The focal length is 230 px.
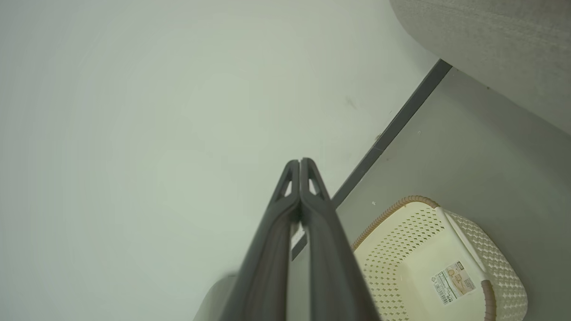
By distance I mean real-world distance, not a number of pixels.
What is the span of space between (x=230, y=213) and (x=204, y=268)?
479 mm

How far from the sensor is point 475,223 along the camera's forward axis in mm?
425

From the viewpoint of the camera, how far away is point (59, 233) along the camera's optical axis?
32.67 inches

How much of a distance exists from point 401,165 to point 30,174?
3.402 feet

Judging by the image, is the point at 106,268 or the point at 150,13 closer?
the point at 150,13

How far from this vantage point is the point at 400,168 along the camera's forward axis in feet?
2.08

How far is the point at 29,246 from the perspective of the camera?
84.8 centimetres

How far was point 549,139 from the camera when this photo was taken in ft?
1.14

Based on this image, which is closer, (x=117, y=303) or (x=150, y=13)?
(x=150, y=13)

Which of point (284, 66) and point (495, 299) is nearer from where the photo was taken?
point (495, 299)

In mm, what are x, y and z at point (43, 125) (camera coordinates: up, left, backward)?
(84, 580, -540)

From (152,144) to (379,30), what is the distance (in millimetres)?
608

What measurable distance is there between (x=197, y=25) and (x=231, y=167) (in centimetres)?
38.7

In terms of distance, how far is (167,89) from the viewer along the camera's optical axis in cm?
52.3

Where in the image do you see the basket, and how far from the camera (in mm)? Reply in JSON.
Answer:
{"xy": [411, 254], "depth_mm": 522}

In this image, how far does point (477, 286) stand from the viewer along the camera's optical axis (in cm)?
39.8

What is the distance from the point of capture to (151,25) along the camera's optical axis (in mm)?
432

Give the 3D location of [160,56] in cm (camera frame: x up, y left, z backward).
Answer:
(21.2, 25.5, -47.4)
